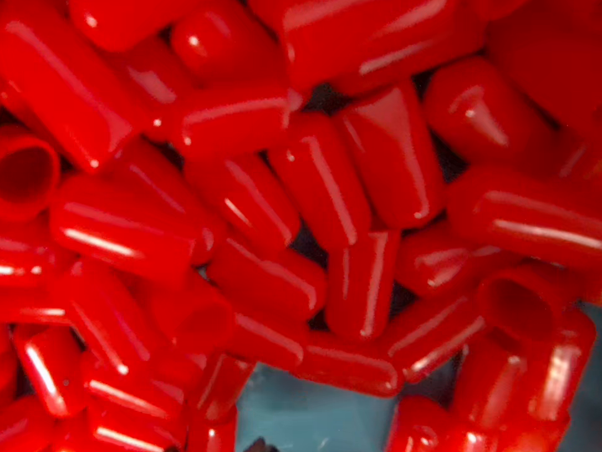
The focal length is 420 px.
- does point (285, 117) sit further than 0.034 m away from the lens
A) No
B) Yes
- B
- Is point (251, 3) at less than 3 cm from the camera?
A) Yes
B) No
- B
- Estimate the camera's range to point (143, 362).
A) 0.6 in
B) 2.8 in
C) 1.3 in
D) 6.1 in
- B
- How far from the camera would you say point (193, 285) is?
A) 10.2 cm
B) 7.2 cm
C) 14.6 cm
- B
